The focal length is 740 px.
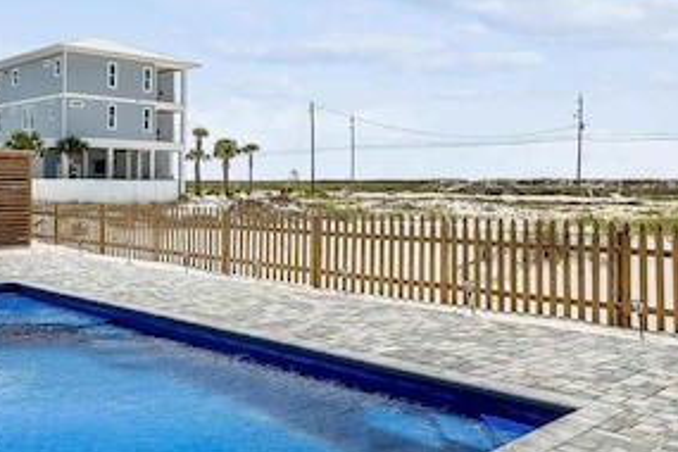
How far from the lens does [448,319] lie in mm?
10121

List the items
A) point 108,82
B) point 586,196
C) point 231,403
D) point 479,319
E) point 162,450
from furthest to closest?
1. point 586,196
2. point 108,82
3. point 479,319
4. point 231,403
5. point 162,450

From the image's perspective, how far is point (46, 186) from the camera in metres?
37.6

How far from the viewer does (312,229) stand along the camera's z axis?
42.0ft

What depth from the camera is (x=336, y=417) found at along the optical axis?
7.18 meters

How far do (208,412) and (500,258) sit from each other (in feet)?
16.1

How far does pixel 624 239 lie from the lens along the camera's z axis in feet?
31.4

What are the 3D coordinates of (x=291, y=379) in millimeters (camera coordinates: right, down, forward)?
(-555, 1692, 8271)

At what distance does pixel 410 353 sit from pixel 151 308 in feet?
14.6

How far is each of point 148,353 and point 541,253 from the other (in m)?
5.37

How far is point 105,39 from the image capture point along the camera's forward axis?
46.2 meters

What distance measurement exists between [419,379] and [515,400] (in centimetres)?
104

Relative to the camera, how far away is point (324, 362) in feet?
27.2

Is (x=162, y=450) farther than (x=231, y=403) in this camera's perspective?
No

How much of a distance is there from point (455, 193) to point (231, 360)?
206 feet

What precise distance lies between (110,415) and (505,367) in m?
3.98

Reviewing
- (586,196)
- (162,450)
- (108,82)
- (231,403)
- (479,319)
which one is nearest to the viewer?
(162,450)

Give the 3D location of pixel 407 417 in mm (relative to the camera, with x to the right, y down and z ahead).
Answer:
(620, 1780, 7078)

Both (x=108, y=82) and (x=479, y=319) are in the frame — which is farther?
(x=108, y=82)

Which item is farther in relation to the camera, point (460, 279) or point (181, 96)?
point (181, 96)

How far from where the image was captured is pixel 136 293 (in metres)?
12.2

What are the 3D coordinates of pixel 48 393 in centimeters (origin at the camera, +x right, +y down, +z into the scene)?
(-320, 183, 799)

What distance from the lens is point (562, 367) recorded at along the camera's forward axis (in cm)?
762
